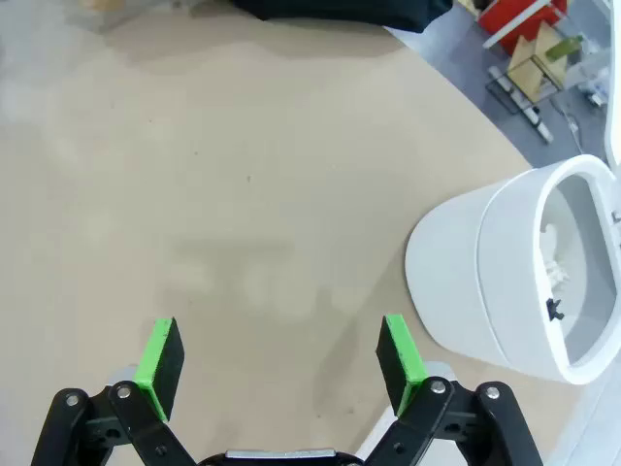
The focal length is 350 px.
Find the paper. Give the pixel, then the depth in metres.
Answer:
(557, 276), 0.243 metres

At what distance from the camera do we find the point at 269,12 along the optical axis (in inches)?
10.42

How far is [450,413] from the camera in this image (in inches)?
3.47

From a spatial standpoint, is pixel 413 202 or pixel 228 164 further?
pixel 413 202

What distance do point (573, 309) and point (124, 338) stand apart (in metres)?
0.340

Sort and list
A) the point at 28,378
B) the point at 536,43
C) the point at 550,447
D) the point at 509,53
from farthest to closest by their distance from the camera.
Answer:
the point at 509,53 → the point at 536,43 → the point at 550,447 → the point at 28,378

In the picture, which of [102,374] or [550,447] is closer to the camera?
[102,374]

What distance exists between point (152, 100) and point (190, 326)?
17.1cm

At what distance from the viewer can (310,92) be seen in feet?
0.877

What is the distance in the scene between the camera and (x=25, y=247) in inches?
8.04

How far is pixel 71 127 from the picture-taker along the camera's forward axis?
0.219 meters

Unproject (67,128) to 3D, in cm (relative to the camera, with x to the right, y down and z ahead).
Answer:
(-19.0, -8.8, 21.8)

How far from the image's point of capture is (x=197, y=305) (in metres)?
0.234

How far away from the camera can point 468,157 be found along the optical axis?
0.300 meters

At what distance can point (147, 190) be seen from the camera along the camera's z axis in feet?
0.760

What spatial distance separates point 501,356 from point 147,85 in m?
0.319

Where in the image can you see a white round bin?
(456, 272)

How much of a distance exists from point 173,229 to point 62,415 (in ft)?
0.572

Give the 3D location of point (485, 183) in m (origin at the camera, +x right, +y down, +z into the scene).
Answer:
(0.165, -0.055, 0.303)
